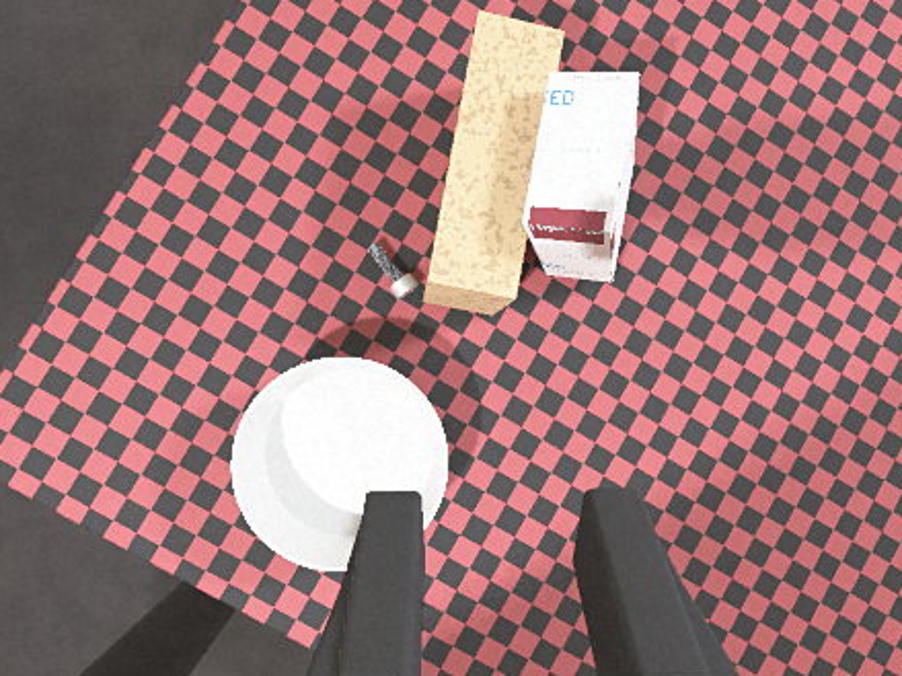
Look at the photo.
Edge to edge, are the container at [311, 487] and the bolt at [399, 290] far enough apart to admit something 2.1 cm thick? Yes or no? yes
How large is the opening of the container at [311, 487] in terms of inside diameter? 10.2 cm
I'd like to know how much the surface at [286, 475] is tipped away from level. 0°
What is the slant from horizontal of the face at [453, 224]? 0°
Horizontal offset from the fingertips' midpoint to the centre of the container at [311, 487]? 5.0 cm
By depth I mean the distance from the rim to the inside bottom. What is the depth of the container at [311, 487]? 4.3 cm
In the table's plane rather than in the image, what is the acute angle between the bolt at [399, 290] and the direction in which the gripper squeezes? 53°
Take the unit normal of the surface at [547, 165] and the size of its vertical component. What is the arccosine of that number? 22°
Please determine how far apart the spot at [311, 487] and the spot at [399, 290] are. 12.2 cm
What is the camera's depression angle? 84°
